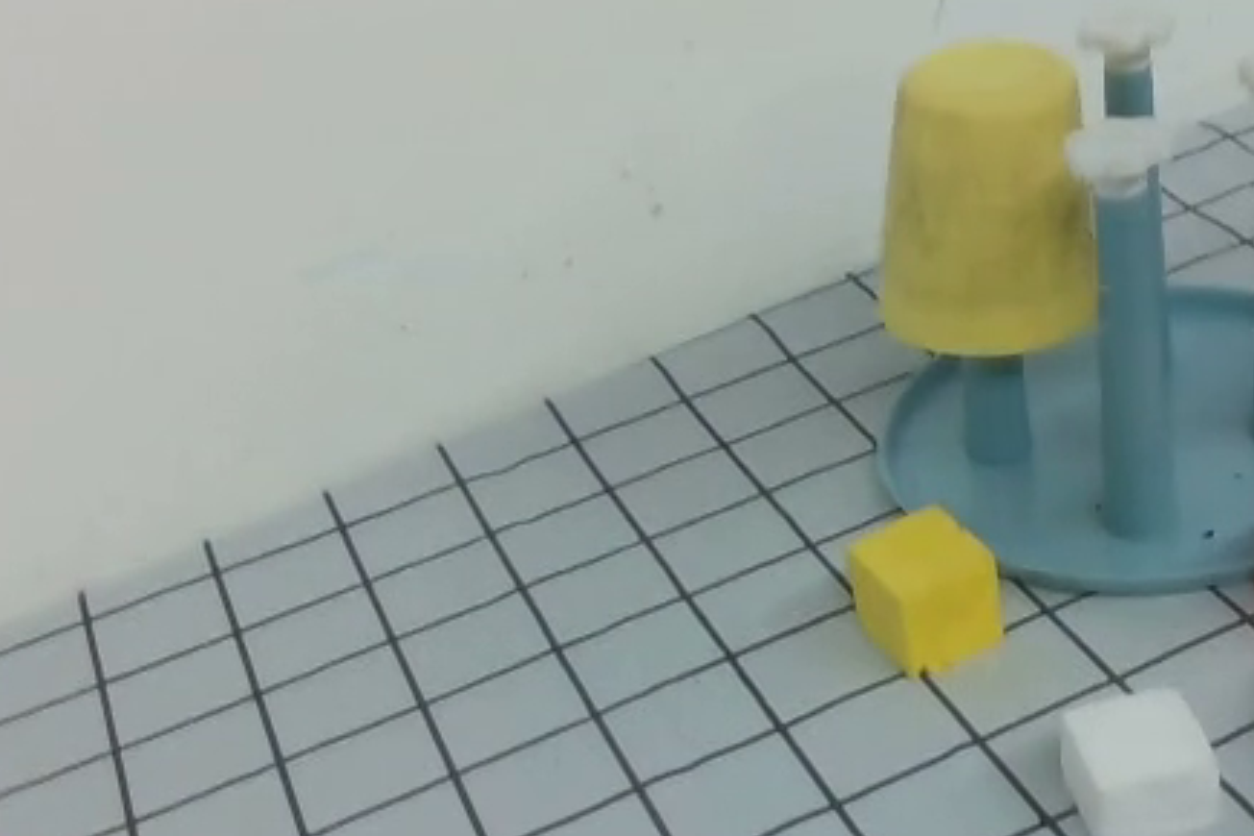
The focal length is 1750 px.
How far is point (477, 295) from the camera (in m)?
0.693
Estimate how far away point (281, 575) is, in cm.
65.8
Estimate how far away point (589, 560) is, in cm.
63.3
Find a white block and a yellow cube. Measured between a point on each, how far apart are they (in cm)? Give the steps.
White block: pixel (1143, 771), depth ≈ 46.7 cm
Yellow cube: pixel (923, 577), depth ≈ 53.6 cm
Offset in the image plane ≈ 7.4 cm
Depth offset = 53.6 - 46.7 = 6.9 cm
Total distance = √(offset in the image plane² + depth offset²) = √(7.4² + 6.9²) = 10.1 cm
